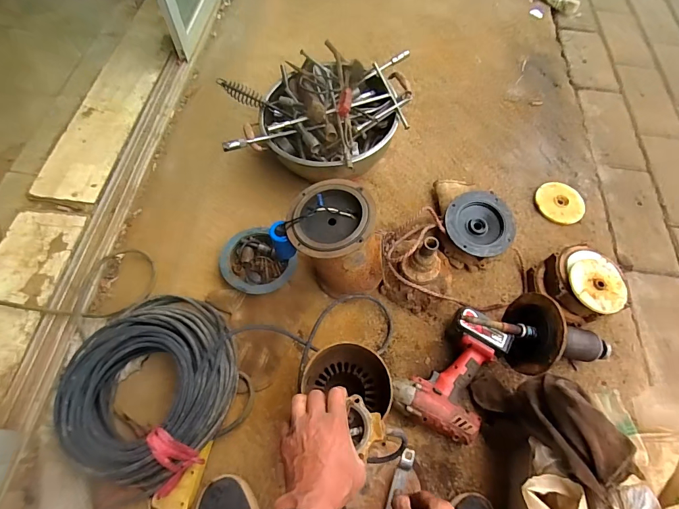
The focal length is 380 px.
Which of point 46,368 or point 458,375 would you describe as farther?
point 46,368

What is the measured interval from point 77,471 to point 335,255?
1.777ft

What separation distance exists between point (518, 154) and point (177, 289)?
921 millimetres

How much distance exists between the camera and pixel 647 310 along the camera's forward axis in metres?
0.840

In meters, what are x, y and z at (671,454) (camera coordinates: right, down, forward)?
(0.483, 0.292, 0.547)

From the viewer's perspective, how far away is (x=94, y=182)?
98.6 centimetres

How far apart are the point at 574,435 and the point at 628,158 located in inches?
36.24

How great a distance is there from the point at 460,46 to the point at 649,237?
2.626 feet

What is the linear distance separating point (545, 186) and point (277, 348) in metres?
0.774

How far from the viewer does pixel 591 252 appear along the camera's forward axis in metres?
0.797

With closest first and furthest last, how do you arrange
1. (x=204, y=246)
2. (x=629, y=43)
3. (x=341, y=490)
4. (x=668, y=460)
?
(x=341, y=490)
(x=668, y=460)
(x=204, y=246)
(x=629, y=43)

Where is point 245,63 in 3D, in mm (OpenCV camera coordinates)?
(-278, -562, 1106)

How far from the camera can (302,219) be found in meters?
0.656

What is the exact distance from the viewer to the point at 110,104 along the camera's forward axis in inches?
43.49

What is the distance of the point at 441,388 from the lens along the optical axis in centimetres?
68.3

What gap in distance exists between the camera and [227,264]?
0.775 m

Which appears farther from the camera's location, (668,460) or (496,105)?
(496,105)

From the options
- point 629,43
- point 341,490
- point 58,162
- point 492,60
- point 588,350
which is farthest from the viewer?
point 629,43

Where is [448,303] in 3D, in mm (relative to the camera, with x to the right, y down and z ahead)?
(230, 104, 795)

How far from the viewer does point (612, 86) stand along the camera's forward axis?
1.211 meters

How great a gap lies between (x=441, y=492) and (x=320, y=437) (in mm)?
347

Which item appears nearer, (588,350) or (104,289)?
(588,350)

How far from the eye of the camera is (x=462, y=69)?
1.175 meters
